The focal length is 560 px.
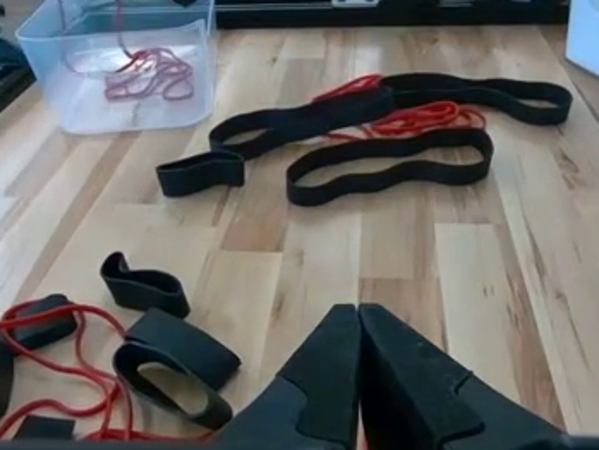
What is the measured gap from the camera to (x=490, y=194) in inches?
13.87

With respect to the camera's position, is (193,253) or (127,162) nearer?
(193,253)

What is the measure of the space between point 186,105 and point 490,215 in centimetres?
25.1

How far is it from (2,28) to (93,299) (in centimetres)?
367.1

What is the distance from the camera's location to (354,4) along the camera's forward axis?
0.60m

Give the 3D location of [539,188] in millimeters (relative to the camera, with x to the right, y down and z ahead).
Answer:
(155, -24, 356)

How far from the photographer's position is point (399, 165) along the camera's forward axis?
0.36 meters

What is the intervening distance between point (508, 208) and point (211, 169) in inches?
7.54

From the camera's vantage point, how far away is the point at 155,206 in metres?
0.36

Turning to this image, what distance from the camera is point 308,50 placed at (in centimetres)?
56.4

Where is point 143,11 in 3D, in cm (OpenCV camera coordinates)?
(-16.7, -22.9, 60.1)

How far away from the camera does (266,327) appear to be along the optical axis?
277 mm

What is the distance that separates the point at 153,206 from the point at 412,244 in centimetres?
16.8

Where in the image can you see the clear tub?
(121, 48)

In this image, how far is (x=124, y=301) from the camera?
11.38 inches

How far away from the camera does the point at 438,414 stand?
0.06 m

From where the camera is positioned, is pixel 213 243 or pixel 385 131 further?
pixel 385 131

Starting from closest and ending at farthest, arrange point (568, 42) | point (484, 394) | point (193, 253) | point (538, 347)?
point (484, 394) → point (538, 347) → point (193, 253) → point (568, 42)
